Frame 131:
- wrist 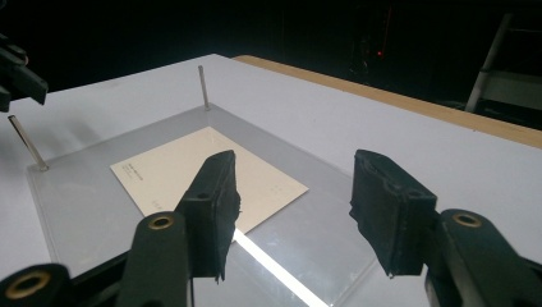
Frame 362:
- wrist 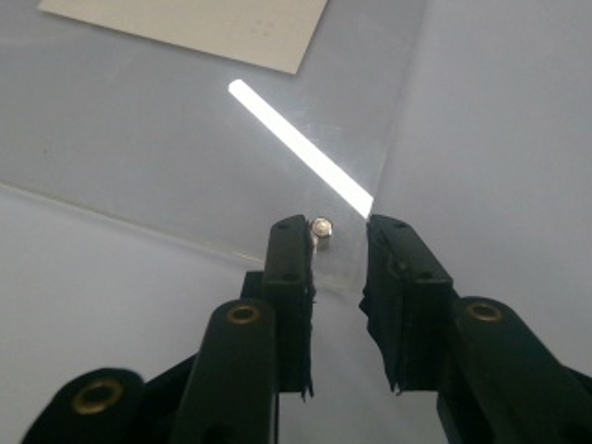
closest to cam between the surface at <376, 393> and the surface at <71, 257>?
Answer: The surface at <376, 393>.
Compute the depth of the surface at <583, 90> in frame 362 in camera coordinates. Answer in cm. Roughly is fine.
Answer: 18cm.
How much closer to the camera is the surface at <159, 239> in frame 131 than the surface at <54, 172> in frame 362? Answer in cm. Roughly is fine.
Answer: 11cm.
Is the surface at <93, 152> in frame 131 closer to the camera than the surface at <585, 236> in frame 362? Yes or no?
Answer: No.
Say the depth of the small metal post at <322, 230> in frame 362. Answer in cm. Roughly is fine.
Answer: 16cm.
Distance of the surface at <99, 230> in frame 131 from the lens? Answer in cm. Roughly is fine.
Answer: 24cm.
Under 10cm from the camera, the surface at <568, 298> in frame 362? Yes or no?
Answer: No.
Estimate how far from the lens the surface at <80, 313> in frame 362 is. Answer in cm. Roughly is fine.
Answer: 15cm.
